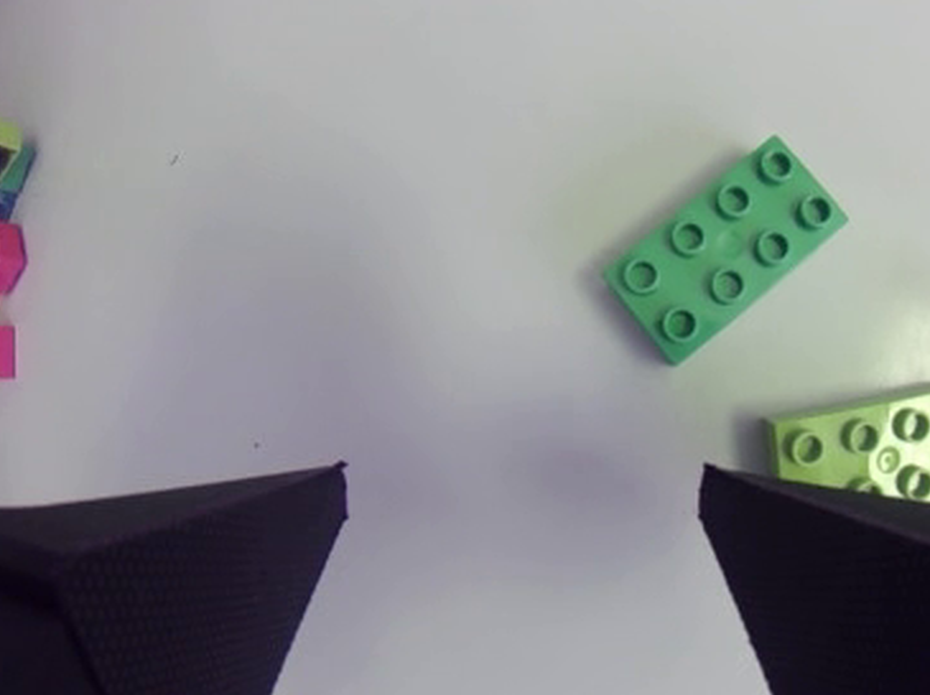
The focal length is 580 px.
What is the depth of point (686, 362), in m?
0.161
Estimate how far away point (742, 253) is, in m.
0.142
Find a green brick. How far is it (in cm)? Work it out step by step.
Position in the image: (747, 230)
Edges: (688, 205), (763, 295)
Size in the image = sqrt((763 - 688)^2 + (295 - 205)^2) = 117 px
Actual size ≈ 3.0 cm
Distance = focal length * actual size / size in the image = 580 * 3.0 / 117 = 14.9 cm
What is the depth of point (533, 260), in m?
0.173
